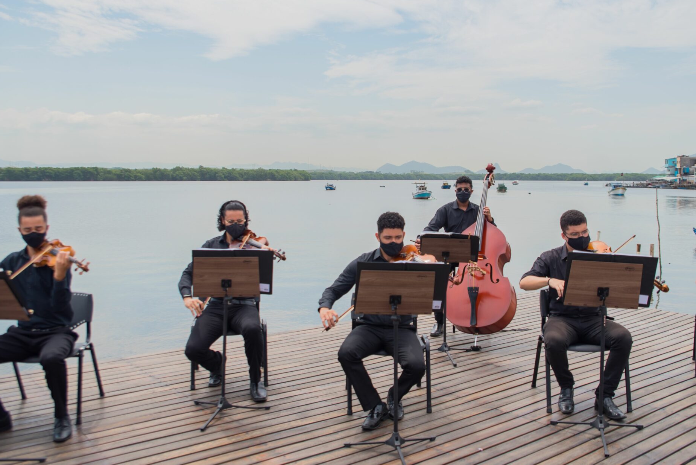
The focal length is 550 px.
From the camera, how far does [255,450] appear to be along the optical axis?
3.48 m

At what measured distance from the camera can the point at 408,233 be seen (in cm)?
2799

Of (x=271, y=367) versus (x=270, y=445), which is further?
(x=271, y=367)

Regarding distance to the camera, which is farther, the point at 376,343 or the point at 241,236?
the point at 241,236

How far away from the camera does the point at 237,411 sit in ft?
13.4

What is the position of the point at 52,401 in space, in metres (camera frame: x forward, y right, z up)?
(4.40, -2.22, -1.27)

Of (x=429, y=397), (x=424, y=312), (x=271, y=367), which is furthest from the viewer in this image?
(x=271, y=367)

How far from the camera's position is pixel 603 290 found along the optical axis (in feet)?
10.9

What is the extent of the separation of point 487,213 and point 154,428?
3.35 meters

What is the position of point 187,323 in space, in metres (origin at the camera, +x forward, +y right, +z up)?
(12.06, -3.36, -1.91)

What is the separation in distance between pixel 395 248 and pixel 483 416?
4.37 ft

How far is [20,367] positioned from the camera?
286 inches

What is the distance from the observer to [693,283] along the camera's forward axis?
56.3 ft

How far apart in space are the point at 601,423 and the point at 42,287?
3.75 m

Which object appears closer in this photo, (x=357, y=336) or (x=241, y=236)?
(x=357, y=336)

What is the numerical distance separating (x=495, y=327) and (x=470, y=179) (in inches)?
59.2

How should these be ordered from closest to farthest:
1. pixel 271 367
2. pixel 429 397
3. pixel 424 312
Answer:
pixel 424 312 < pixel 429 397 < pixel 271 367

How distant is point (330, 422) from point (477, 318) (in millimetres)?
1821

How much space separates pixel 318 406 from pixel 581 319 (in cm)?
203

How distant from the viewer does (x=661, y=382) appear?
4454mm

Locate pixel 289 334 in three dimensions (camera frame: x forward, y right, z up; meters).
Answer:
(6.15, -0.63, -1.11)

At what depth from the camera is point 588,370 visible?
15.7 feet

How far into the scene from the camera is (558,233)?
29202 millimetres
